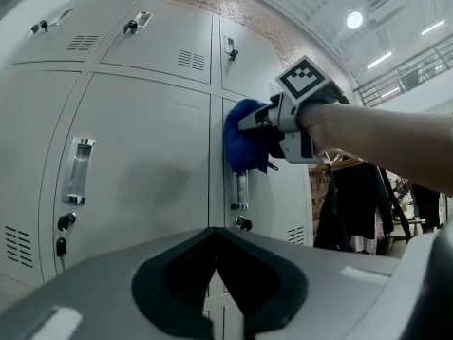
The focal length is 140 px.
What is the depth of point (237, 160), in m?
0.273
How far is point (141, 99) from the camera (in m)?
0.247
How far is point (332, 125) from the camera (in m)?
0.159
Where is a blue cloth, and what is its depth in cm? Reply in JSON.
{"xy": [247, 150], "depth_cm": 27.0}
